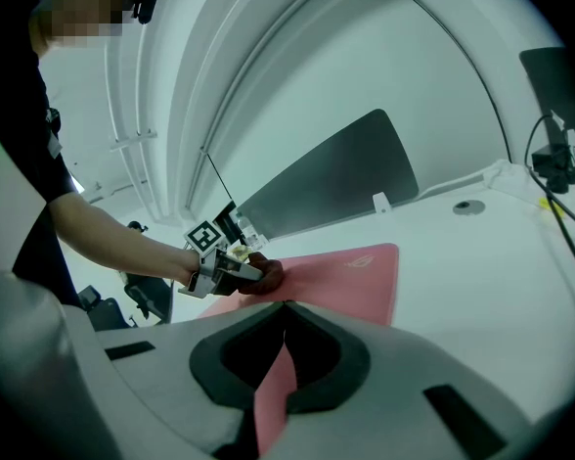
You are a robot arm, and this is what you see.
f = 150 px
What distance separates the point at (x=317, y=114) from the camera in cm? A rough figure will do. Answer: 57 cm
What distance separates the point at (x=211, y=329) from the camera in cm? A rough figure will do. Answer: 6 cm
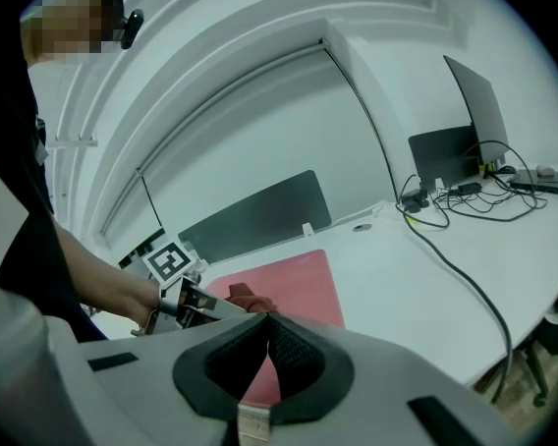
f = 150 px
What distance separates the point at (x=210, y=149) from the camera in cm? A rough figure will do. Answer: 91 cm
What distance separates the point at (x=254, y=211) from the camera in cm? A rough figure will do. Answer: 65 cm
